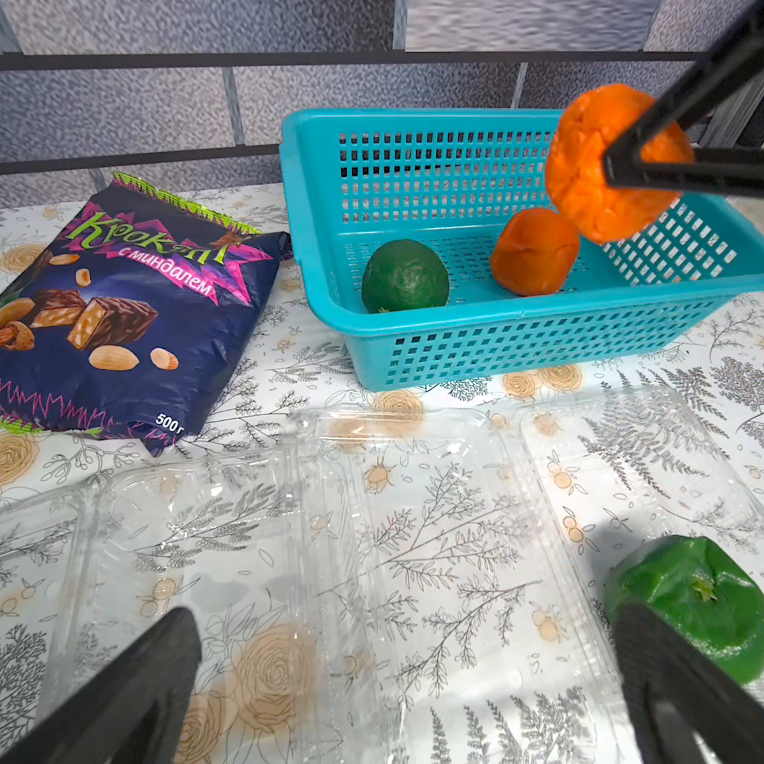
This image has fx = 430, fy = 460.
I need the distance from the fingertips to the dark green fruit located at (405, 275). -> 25.1 cm
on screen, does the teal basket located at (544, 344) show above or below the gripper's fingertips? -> above
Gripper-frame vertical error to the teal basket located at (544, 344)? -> down by 3.6 cm
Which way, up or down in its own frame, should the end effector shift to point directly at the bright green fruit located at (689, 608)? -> down
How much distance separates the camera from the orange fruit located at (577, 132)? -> 19.5 cm
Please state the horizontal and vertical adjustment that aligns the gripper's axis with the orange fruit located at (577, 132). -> right by 8.0 cm and up by 9.4 cm
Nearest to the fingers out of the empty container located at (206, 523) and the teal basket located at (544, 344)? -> the empty container
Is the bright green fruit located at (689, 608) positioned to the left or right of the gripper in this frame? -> right
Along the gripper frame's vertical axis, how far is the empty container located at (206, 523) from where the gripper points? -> down by 10.5 cm
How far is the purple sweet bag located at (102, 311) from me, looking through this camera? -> 27.8 cm
